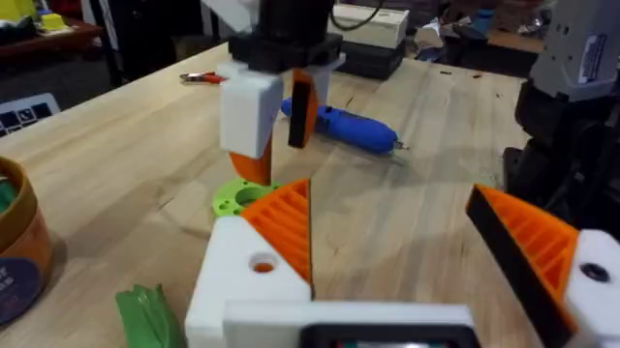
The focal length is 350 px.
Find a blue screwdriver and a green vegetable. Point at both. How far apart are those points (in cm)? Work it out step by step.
Blue screwdriver: pixel (358, 130), depth: about 52.4 cm
Green vegetable: pixel (153, 332), depth: about 26.2 cm
Difference across the image: about 26.6 cm
Depth difference = 52.4 - 26.2 = 26.2 cm
Distance = sqrt(difference across the image^2 + depth difference^2) = sqrt(26.6^2 + 26.2^2) = 37.3 cm
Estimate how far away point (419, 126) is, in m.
0.622
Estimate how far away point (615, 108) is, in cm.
35.0
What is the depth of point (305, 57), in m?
0.252
